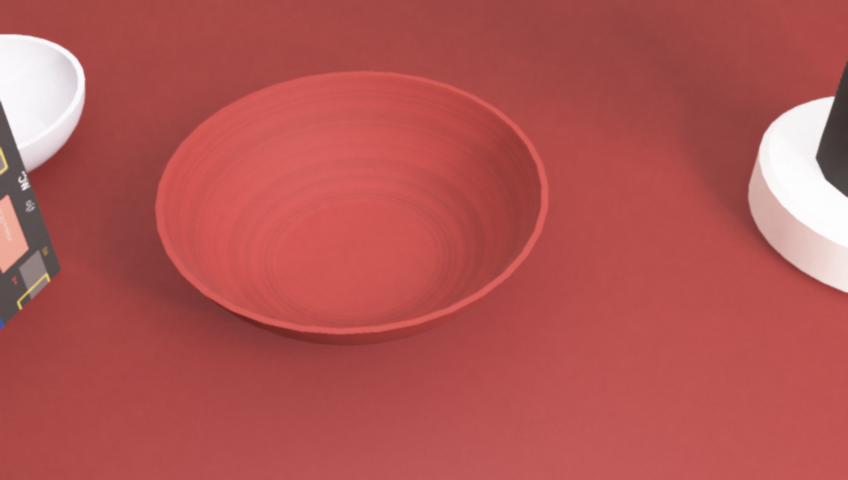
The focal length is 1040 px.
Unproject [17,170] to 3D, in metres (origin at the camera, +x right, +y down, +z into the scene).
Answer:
(-0.185, -0.032, 0.474)

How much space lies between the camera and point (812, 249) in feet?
1.662

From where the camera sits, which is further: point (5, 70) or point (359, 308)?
point (5, 70)

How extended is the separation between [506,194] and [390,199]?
69 mm

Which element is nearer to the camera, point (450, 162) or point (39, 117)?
point (450, 162)

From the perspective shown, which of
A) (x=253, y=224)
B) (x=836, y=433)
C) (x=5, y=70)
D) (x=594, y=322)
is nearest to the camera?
(x=836, y=433)

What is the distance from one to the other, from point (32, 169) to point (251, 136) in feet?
0.407

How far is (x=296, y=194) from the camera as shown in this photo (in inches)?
21.78

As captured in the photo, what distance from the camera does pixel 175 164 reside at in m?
0.505

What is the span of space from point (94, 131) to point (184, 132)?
5.3 centimetres

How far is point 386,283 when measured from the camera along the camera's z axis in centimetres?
51.3

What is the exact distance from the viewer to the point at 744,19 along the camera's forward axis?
0.688 metres

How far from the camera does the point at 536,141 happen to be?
0.598 metres

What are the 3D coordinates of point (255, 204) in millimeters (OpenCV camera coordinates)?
(-87, -18, 540)

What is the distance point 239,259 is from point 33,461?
0.437 feet

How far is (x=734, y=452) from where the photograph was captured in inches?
17.60

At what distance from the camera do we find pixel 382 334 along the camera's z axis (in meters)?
0.433
